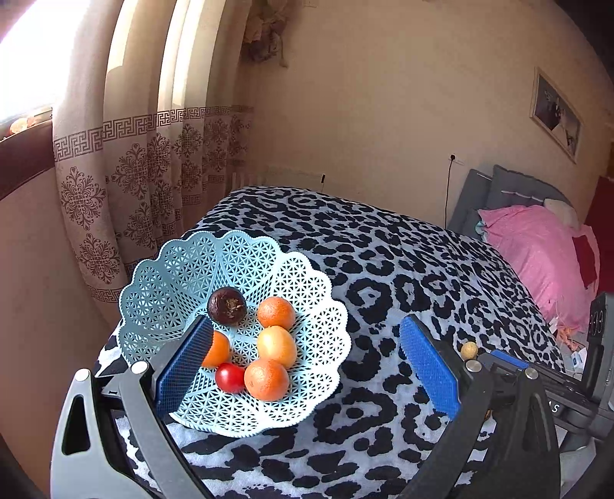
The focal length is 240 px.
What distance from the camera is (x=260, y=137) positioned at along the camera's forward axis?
4.975 ft

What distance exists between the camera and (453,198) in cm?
160.7

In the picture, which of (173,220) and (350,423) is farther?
(173,220)

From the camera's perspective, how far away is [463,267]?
433 mm

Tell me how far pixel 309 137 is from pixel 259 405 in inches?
63.80

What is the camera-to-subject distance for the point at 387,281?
1.130 feet

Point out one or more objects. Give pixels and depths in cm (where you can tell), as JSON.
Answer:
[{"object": "dark round fruit", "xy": [226, 306], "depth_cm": 22.5}, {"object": "pink pillow", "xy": [537, 250]}, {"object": "light blue lattice basket", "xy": [307, 269], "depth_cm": 27.1}, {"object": "red tomato", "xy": [229, 378], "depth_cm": 17.5}]

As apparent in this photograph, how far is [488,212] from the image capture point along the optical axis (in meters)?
1.371

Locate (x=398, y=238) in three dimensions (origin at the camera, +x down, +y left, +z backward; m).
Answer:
(-0.029, -0.196, -0.469)

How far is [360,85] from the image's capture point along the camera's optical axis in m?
1.268

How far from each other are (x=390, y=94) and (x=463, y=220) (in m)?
1.111

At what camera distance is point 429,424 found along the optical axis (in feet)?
0.581

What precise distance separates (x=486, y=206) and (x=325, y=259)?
1.799 metres

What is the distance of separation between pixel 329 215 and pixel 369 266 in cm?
16.5

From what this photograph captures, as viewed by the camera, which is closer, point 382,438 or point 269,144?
point 382,438

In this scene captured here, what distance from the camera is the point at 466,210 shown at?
1550mm

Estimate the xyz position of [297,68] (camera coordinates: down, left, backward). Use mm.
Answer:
(-1217, 51, -1228)

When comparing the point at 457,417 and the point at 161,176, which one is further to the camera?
the point at 161,176
